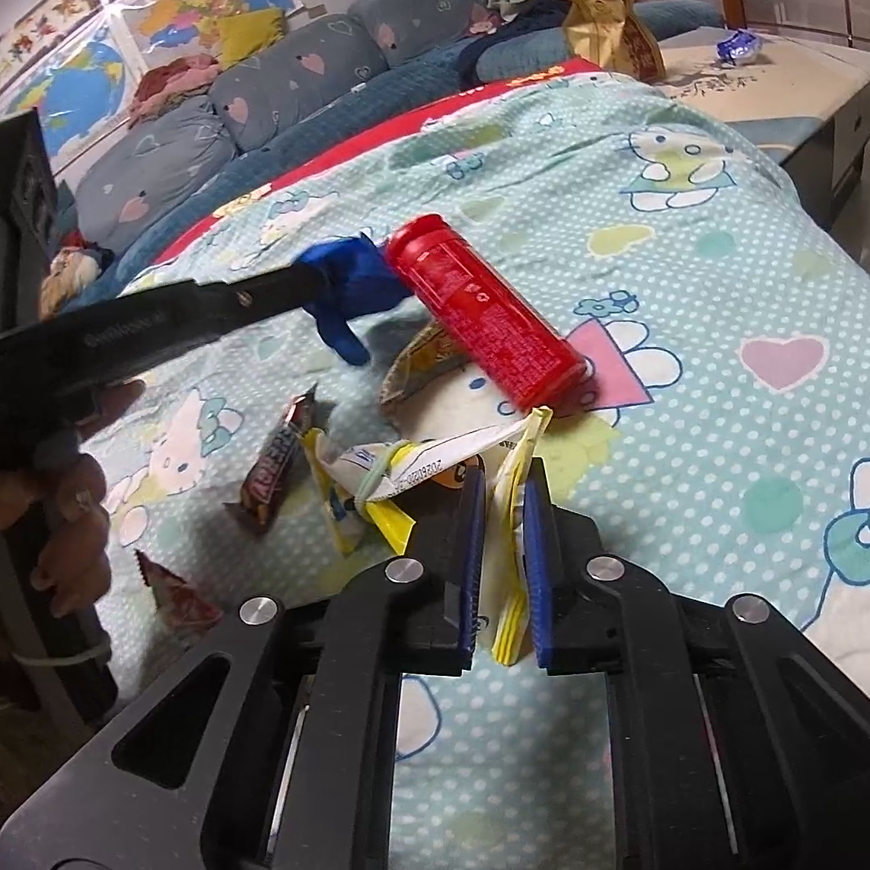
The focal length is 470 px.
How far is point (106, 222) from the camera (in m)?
1.667
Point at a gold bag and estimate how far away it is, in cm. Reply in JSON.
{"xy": [604, 30], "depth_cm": 76.7}
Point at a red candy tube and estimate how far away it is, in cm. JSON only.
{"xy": [507, 340], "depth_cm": 16.9}
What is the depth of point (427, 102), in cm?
182.6
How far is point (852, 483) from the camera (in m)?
0.114
